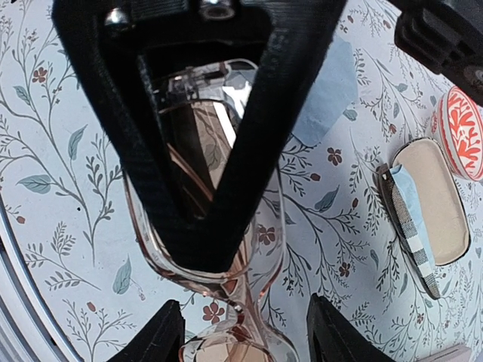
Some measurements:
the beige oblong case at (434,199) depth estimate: 225mm
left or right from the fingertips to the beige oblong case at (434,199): right
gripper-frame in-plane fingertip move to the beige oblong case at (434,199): right 207mm; down 28mm
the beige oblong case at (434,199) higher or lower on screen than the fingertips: higher
